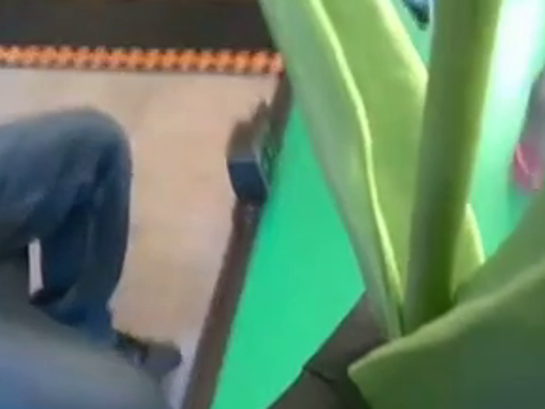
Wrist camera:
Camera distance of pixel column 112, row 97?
approximately 207.9 cm
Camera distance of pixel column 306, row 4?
approximately 9.6 cm
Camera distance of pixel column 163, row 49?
approximately 221.9 cm
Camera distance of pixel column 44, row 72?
approximately 221.0 cm
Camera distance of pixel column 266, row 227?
approximately 49.3 cm
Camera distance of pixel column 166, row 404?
approximately 74.2 cm
